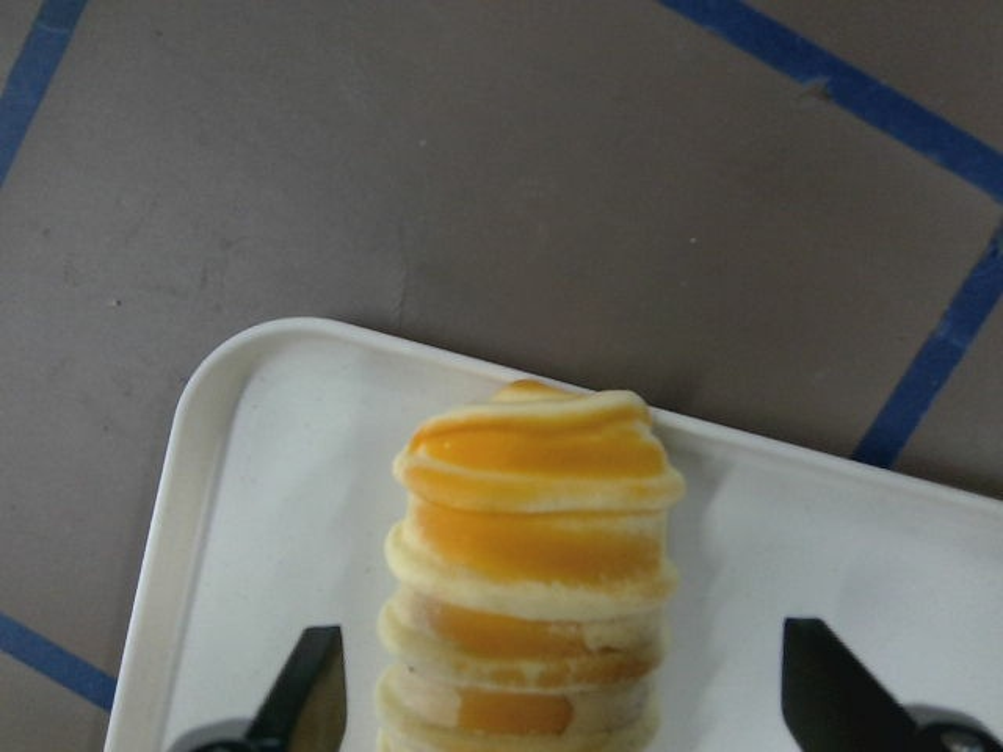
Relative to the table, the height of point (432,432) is one inch.
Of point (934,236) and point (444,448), point (444,448) is higher.
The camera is seven inches above the table.
